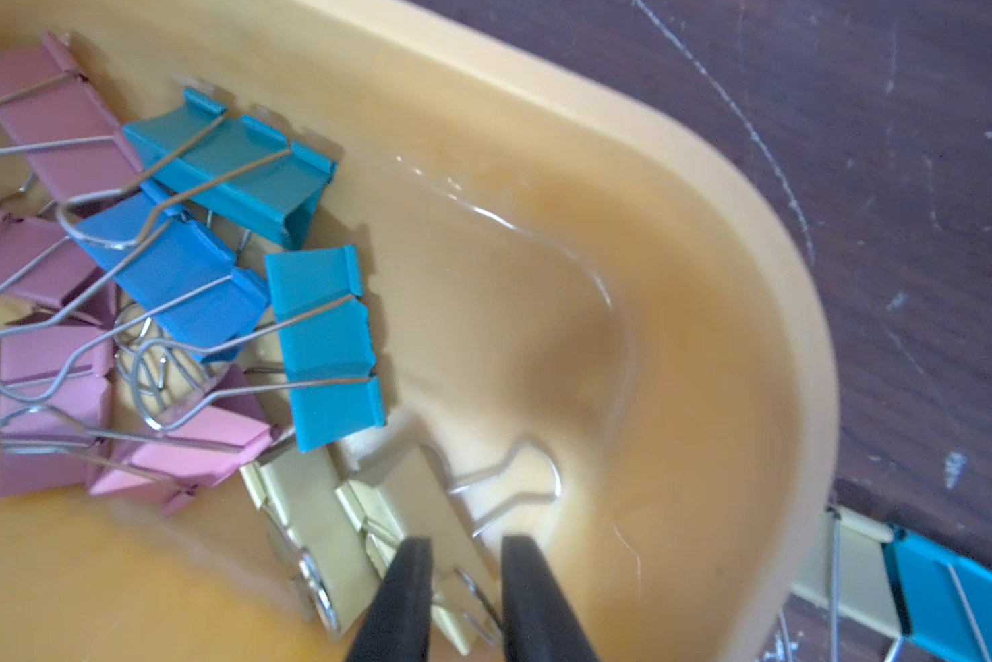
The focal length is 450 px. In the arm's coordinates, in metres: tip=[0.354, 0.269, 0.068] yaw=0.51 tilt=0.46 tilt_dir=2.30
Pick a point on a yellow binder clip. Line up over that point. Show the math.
Yellow binder clip: pixel (408, 494)
Where the gripper would land: (461, 479)
Gap right in the image ≈ -0.016 m
Gap up in the image ≈ -0.002 m
Image right, in the arm's axes = (cos(yaw), sin(yaw)) = (cos(0.51), sin(0.51)) = (0.873, 0.488)
Image up, in the arm's axes = (-sin(yaw), cos(yaw)) = (-0.488, 0.873)
Move = gap right · image right + gap up · image up = -0.016 · (0.873, 0.488) + (-0.002) · (-0.488, 0.873) = (-0.013, -0.010) m
Target = tip + move = (0.354, 0.269) + (-0.013, -0.010) = (0.341, 0.259) m
Distance to move = √((-0.013)² + (-0.010)²) = 0.016 m
Lined up already (within 0.02 m)? 0.016 < 0.02, so yes
